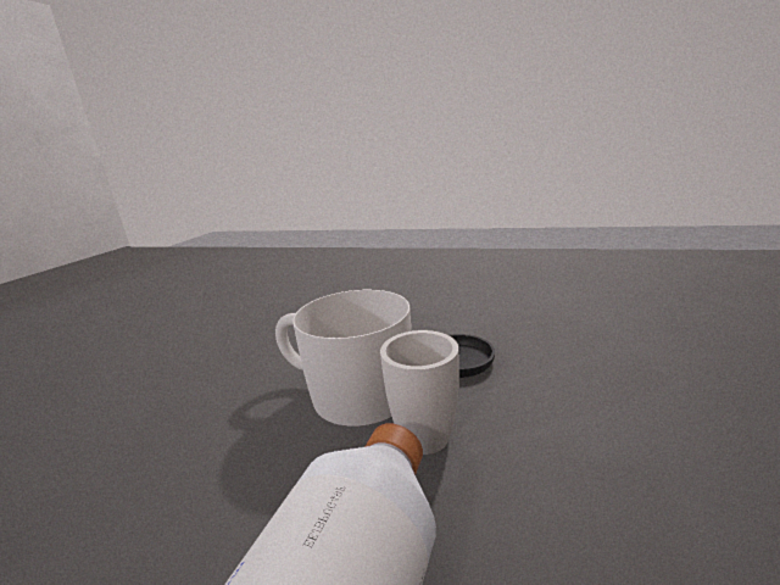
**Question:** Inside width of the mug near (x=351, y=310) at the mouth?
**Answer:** 8.6 centimeters.

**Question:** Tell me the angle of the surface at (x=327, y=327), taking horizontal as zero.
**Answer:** 89 degrees.

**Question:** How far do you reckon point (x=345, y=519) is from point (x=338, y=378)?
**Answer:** 13.3 centimeters.

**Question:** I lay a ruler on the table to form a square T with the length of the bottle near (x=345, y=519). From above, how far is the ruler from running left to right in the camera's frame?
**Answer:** 23 degrees.

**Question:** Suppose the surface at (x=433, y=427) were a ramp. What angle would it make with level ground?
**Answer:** 81 degrees.

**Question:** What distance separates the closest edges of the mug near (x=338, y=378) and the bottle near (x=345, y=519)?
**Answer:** 5.3 centimeters.

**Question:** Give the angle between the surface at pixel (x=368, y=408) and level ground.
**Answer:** 85 degrees.

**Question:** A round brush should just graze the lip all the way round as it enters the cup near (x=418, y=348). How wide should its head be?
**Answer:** 4.1 centimeters.

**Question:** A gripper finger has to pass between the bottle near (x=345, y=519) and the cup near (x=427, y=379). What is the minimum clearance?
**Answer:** 2.2 centimeters.

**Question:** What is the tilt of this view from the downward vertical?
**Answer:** 69 degrees.

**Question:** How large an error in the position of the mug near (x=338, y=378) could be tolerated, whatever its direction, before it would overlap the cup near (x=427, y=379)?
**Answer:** 0.6 centimeters.

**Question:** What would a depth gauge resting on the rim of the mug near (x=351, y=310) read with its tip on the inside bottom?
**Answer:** 6.8 centimeters.

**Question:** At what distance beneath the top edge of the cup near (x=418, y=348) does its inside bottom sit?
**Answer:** 6.1 centimeters.

